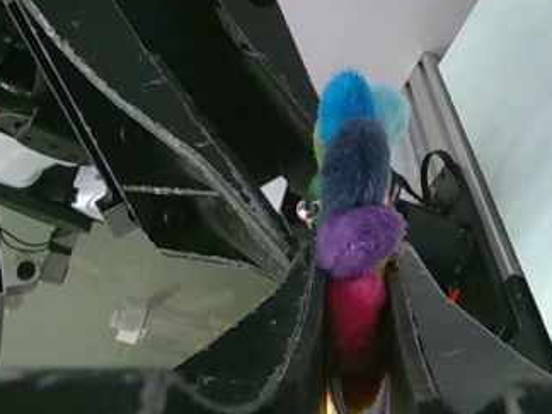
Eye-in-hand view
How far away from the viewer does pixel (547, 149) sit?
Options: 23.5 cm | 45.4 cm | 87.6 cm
45.4 cm
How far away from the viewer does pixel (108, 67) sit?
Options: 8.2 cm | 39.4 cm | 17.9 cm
17.9 cm
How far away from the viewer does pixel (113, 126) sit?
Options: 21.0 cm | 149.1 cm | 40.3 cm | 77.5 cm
21.0 cm
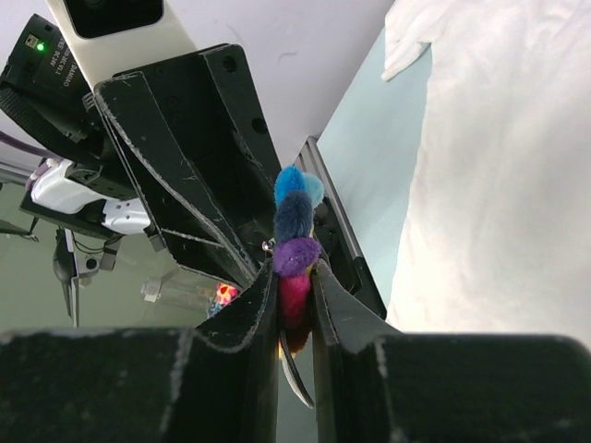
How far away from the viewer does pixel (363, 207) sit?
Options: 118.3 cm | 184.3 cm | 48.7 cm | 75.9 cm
48.7 cm
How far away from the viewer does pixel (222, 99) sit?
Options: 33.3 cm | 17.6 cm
17.6 cm
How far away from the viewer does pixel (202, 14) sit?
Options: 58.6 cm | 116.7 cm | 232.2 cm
58.6 cm
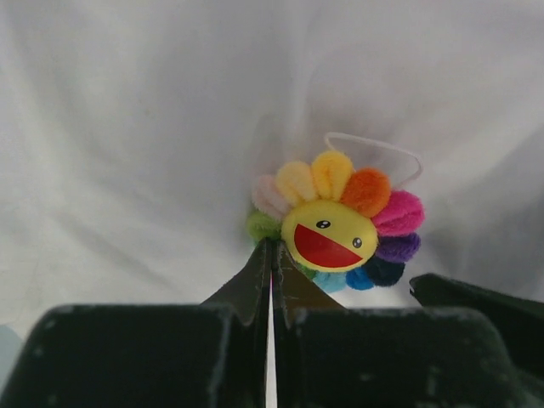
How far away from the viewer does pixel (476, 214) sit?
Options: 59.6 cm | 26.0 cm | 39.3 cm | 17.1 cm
17.1 cm
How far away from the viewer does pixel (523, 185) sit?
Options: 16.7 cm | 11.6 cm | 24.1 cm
16.7 cm
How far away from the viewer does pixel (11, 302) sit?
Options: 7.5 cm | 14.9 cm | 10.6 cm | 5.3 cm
14.9 cm
